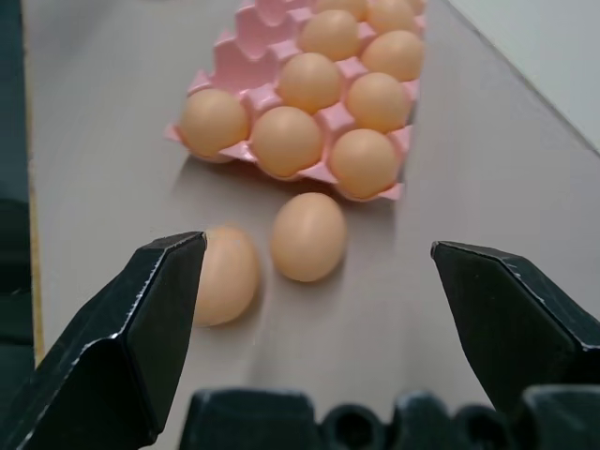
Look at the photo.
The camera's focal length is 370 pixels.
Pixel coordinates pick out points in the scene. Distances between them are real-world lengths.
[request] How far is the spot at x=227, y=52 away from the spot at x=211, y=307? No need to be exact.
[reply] Around 7 inches.
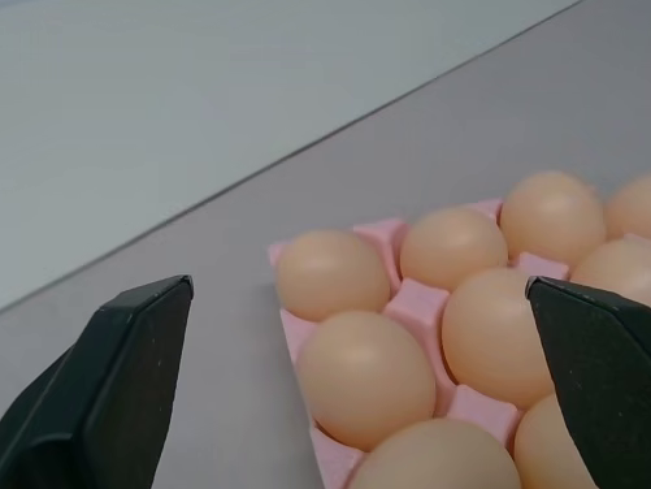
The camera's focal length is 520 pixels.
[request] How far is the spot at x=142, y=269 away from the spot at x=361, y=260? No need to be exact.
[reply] Around 4 inches.
